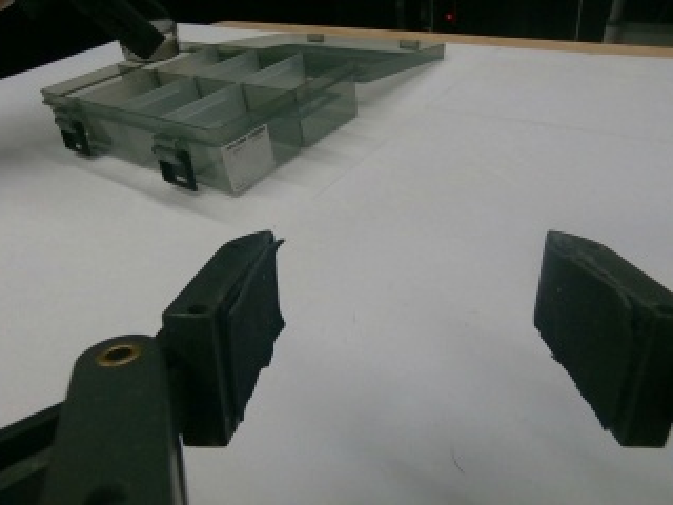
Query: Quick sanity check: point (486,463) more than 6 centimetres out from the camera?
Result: Yes
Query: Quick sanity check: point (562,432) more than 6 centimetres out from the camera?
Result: Yes
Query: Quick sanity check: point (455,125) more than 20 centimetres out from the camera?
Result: Yes
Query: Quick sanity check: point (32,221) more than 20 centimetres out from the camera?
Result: Yes
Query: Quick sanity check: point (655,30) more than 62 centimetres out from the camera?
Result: Yes
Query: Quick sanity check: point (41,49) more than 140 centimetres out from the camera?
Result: No
